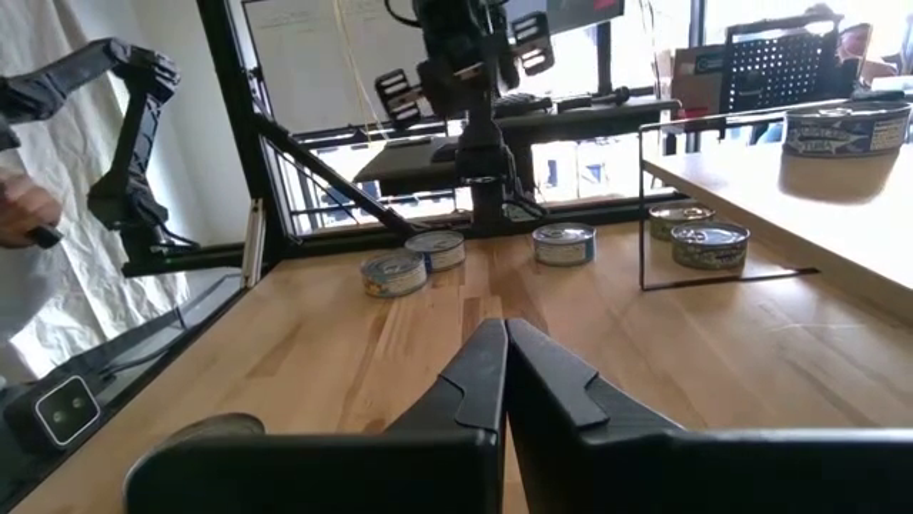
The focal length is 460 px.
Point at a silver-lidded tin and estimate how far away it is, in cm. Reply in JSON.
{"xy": [562, 240], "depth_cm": 60.8}
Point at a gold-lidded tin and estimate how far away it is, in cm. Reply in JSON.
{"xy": [674, 213], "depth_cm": 65.5}
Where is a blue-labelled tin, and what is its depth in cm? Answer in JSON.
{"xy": [853, 129], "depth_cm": 36.5}
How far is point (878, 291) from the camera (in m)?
0.20
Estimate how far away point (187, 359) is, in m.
0.50
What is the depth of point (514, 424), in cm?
9.3
